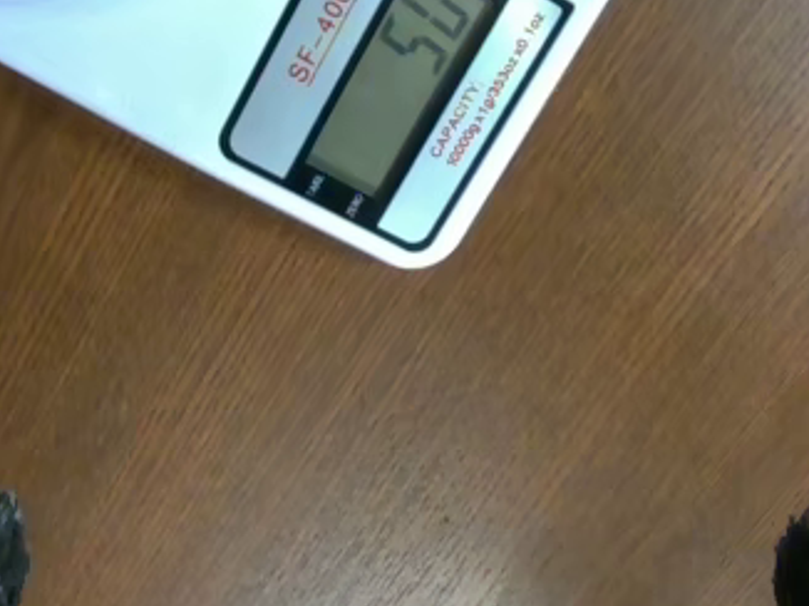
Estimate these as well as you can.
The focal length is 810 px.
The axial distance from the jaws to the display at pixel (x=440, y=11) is 4.5 inches.
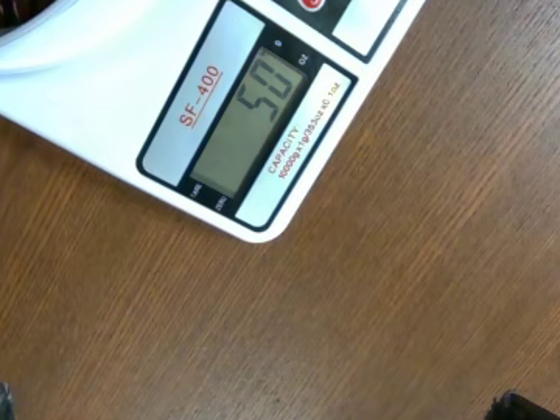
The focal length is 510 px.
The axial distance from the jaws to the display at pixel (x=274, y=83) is 4.5 inches.
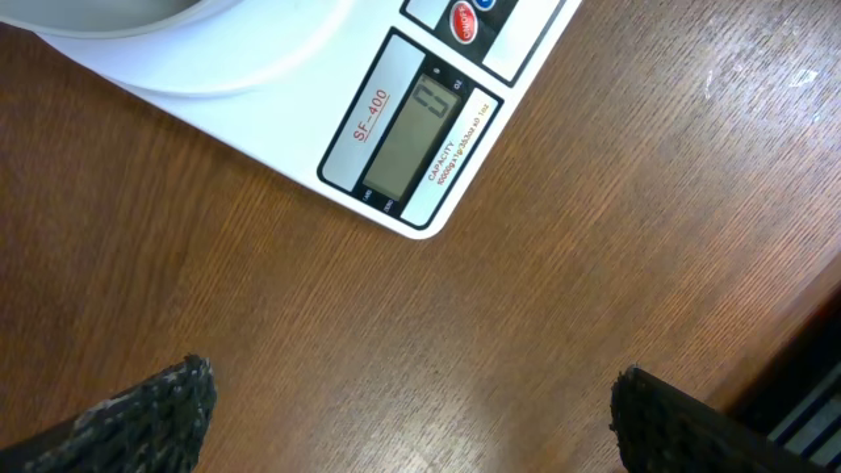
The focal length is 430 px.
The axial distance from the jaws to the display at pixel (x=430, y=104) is 4.5 inches.
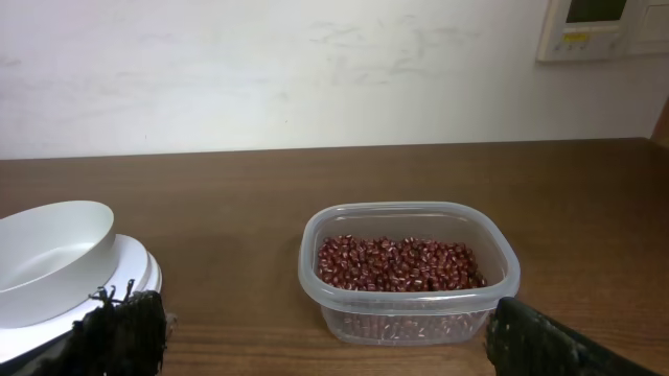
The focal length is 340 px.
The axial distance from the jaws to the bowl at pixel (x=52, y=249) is 7.6 inches.
